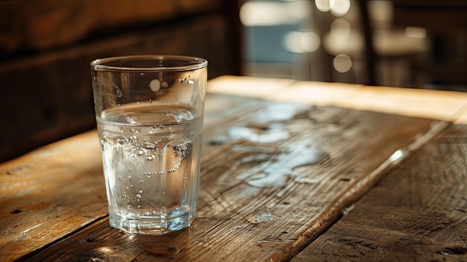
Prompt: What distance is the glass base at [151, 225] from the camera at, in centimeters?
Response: Estimated at 75.1 centimeters.

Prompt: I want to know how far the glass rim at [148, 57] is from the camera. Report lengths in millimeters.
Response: Looks like 808 millimeters.

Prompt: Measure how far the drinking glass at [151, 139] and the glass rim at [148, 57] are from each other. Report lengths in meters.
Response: approx 0.091 meters

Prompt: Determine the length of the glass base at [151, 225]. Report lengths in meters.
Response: I'd put the glass base at [151, 225] at 0.058 meters.

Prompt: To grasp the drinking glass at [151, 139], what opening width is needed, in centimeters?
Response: The drinking glass at [151, 139]: about 7.2 centimeters.

